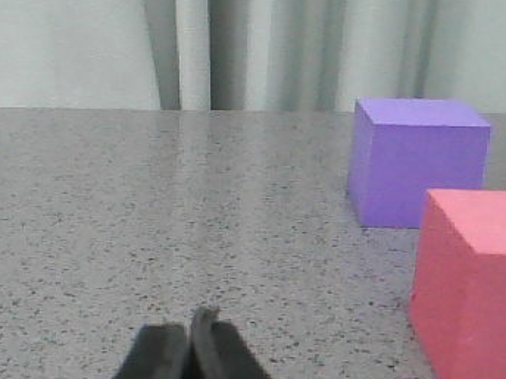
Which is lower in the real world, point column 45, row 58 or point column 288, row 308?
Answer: point column 288, row 308
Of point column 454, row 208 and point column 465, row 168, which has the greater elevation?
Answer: point column 454, row 208
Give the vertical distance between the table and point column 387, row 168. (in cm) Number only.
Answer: 3.4
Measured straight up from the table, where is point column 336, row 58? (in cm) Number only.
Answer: 4.0
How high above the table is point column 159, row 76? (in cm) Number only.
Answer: 2.5
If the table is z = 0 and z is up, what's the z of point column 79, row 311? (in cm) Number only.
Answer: 0.0
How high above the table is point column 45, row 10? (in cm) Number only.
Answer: 8.3
